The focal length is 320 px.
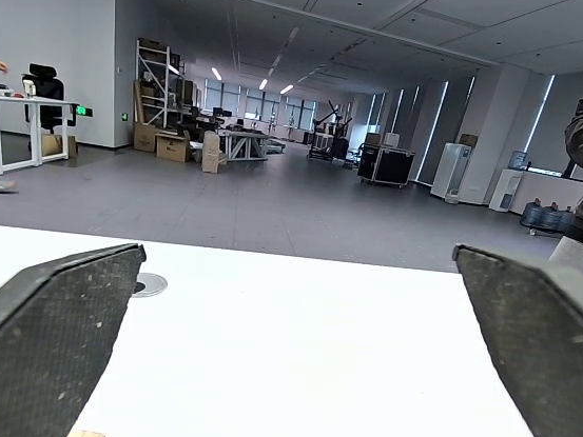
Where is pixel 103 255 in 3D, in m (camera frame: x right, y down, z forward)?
(-0.047, 0.009, 0.082)

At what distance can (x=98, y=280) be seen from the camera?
79mm

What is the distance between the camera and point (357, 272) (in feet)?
1.689

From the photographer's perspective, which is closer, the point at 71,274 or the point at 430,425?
the point at 71,274

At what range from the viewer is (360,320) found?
0.389 metres

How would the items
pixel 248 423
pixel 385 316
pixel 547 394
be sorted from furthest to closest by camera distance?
pixel 385 316, pixel 248 423, pixel 547 394

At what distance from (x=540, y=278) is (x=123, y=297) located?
104mm

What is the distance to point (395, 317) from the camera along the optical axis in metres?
0.409

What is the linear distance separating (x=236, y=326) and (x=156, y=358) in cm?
8.5

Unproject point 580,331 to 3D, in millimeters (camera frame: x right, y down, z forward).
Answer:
(54, 21, 57)

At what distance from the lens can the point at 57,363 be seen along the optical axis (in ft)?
0.226

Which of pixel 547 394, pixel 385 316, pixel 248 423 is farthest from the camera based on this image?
pixel 385 316

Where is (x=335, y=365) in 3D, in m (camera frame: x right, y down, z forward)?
(0.044, 0.148, 0.313)

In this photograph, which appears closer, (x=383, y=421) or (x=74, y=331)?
(x=74, y=331)

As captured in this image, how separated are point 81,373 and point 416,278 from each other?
0.526 meters

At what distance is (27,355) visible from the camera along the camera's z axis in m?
0.061

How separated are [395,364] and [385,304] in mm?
113

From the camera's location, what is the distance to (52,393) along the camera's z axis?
0.067 metres

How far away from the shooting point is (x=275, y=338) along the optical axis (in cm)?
33.8

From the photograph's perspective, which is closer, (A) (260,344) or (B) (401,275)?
(A) (260,344)

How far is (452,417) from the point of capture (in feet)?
0.898

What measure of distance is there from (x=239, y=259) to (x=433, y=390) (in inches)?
12.06

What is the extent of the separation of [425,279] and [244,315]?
325 millimetres
